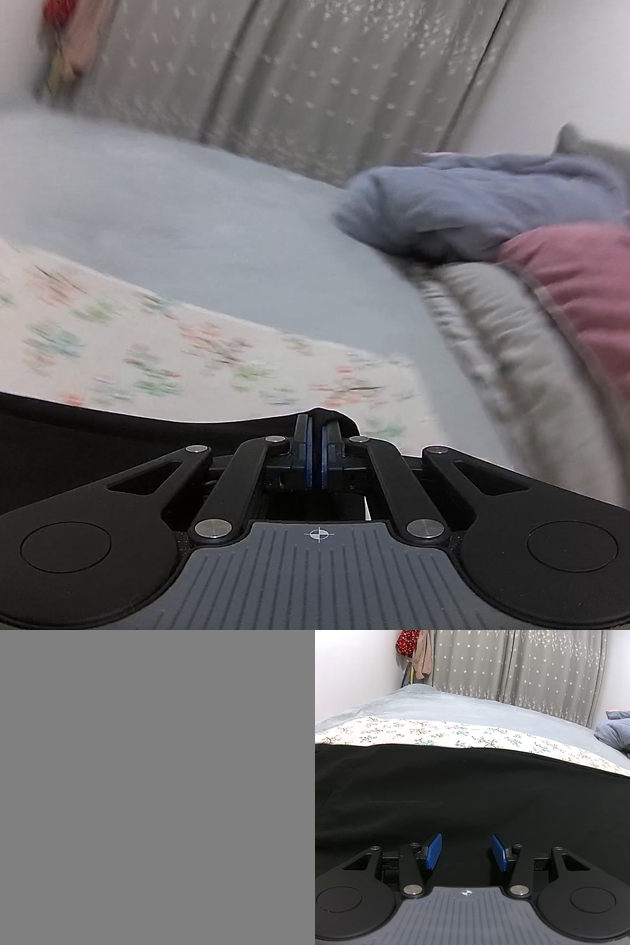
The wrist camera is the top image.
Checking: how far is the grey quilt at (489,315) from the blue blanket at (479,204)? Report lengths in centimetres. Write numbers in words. twenty centimetres
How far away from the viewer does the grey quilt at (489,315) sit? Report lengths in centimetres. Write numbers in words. thirty-nine centimetres
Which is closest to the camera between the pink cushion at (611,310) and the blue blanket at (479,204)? the pink cushion
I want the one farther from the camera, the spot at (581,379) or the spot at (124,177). the spot at (124,177)
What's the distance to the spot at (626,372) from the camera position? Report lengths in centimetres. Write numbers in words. nineteen centimetres
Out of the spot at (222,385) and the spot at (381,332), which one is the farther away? the spot at (381,332)
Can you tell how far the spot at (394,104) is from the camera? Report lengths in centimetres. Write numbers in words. one hundred sixty-two centimetres
